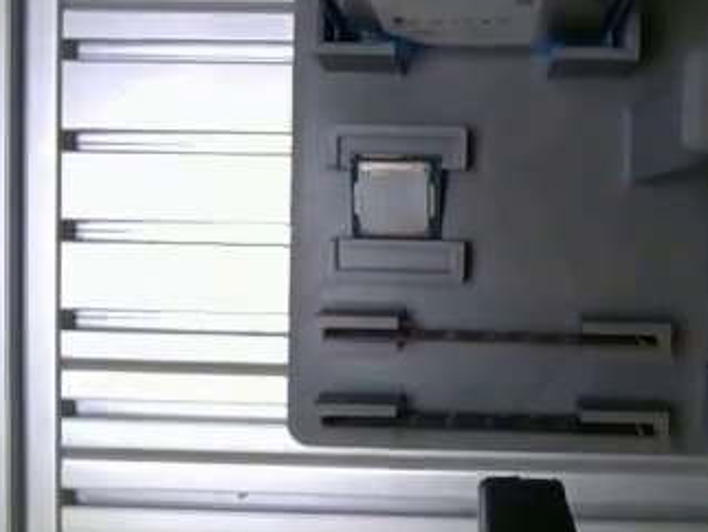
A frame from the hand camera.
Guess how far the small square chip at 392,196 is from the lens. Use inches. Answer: 14.2 inches from the camera.
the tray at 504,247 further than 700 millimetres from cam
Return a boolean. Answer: False
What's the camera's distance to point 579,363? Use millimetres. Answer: 359 millimetres.
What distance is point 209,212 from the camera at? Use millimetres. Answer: The depth is 388 millimetres.
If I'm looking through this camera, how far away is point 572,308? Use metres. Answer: That's 0.359 metres.
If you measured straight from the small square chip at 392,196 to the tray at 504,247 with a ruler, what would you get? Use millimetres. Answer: Looks like 52 millimetres.
